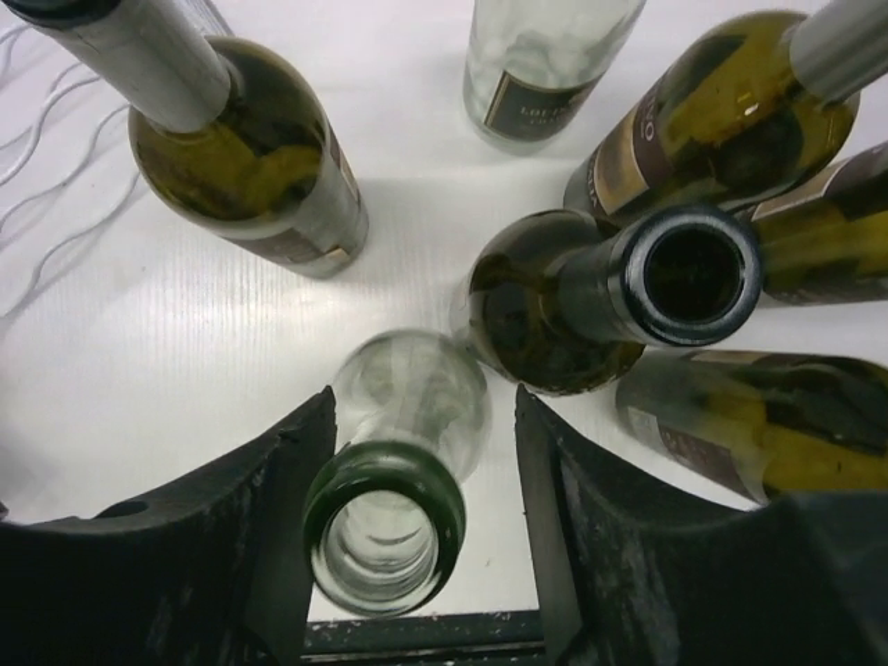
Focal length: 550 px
(1) Given the wine bottle @ <754, 110> and the label, which one is farther from the end-effector's fingertips?
Solution: the label
(2) Could you check if the label is to the left or right of the labelled bottle @ <766, 423> in this image?
Solution: left
(3) Does the wine bottle @ <754, 110> need to move down or up in the image so that it reaches the labelled bottle @ <766, 423>?
Solution: down
